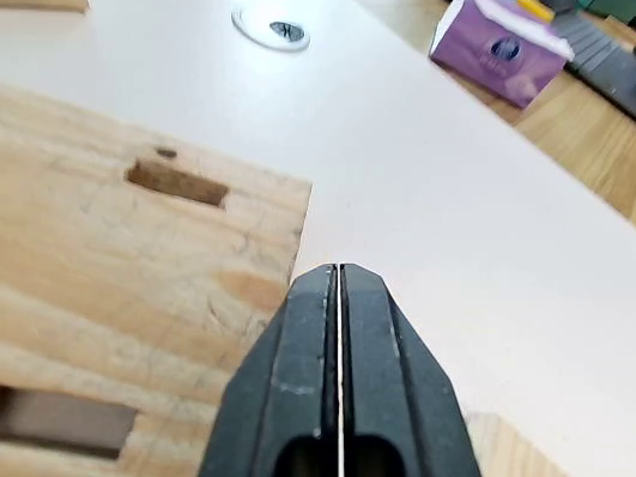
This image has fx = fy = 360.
From the lens, pixel [89, 307] is about 9.9 centimetres away.
From the lens, pixel [54, 16] is about 22.2 centimetres away.
From the lens, pixel [436, 396] is about 5.8 centimetres away.
From the lens, pixel [158, 406] is about 8.9 centimetres away.
From the lens, pixel [197, 334] is about 10.0 centimetres away.
